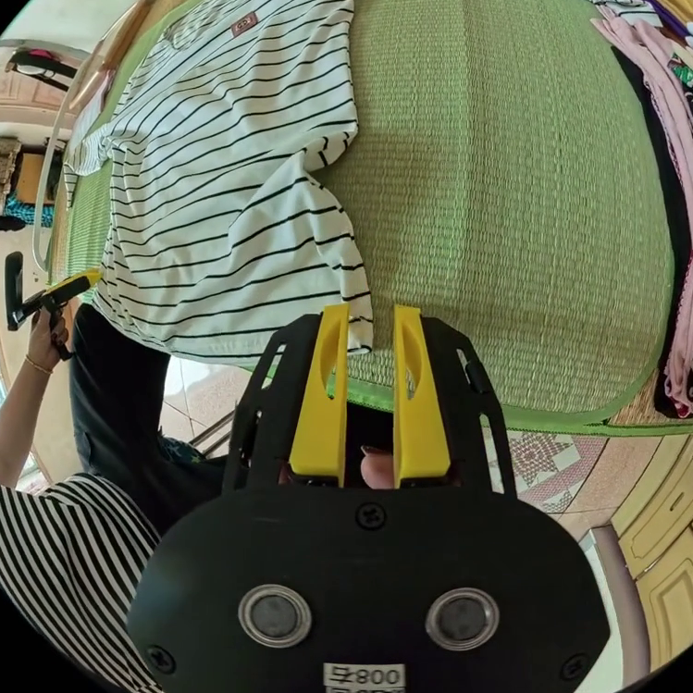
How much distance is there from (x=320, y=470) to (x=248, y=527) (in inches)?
0.92

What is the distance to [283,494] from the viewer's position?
0.175ft

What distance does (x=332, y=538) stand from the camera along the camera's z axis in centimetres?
4.6

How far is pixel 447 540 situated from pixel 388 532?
0.012 metres

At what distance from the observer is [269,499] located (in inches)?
2.07

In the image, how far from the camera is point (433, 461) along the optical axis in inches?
2.49

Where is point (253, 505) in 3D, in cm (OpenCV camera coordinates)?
(-2.1, 3.6, 5.1)

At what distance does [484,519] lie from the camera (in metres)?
0.045

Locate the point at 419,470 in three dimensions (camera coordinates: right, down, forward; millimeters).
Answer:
(18, 32, 62)

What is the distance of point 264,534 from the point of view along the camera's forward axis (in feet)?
0.153

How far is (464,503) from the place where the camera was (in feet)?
0.158

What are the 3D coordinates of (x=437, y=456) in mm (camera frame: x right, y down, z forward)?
(23, 30, 64)

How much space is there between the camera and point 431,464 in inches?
2.47

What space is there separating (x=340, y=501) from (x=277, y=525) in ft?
0.048

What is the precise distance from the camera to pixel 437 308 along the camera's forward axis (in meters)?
0.147

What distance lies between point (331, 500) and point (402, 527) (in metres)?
0.016

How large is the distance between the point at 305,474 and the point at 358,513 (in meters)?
0.020
